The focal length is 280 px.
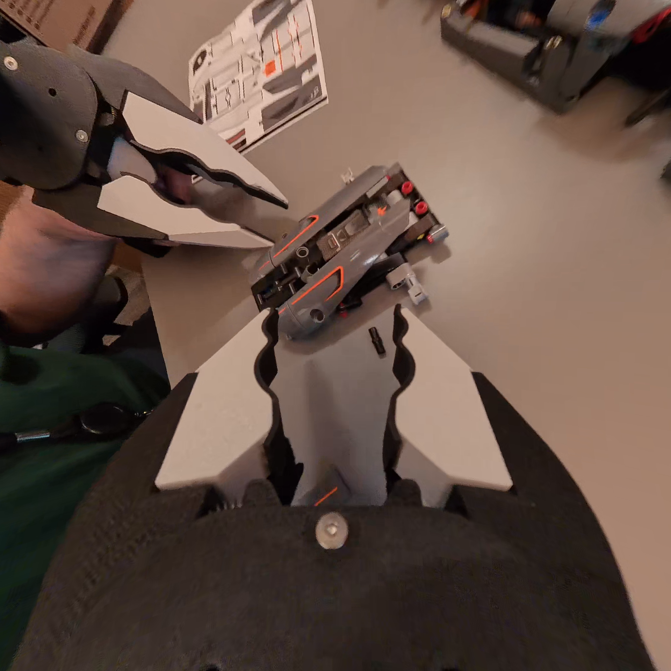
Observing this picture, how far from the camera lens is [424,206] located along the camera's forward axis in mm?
149

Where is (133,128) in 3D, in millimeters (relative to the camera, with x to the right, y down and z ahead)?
(-117, -120, 163)

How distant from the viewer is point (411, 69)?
187 mm

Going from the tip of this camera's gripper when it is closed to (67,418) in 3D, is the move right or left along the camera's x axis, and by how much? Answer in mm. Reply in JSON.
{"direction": "left", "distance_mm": 201}

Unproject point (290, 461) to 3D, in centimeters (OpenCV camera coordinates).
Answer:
(-2.9, 8.1, 18.1)

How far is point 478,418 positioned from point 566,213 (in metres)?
0.127

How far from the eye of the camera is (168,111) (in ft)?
0.542

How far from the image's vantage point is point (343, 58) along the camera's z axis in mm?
214

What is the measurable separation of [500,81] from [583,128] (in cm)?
5.5

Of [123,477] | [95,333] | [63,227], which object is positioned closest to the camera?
[123,477]

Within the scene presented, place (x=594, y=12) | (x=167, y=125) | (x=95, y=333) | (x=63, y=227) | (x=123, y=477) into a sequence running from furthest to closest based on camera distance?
(x=95, y=333), (x=63, y=227), (x=167, y=125), (x=594, y=12), (x=123, y=477)

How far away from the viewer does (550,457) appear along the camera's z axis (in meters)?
0.065

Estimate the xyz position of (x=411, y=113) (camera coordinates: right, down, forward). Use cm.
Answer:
(4.9, -14.4, 18.3)

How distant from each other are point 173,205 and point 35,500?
0.202 metres

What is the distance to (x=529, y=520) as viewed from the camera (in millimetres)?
55

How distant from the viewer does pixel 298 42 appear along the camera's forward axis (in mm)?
239

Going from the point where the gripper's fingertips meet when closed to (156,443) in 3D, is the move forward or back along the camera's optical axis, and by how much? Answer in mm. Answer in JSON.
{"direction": "back", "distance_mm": 85}

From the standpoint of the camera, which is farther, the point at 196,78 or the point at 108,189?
the point at 196,78

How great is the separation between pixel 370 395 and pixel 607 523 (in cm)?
11.2

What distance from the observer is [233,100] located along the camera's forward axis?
0.865 ft

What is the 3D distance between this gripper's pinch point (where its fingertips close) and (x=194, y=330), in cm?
15.0

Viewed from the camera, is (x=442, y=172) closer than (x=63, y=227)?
Yes

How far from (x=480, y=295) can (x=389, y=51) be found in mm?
189

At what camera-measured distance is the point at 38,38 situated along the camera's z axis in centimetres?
37.2

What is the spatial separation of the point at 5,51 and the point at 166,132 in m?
0.079

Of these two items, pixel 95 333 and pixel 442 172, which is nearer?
pixel 442 172

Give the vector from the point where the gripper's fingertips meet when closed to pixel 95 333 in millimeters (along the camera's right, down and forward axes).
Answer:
(-376, 12, 288)
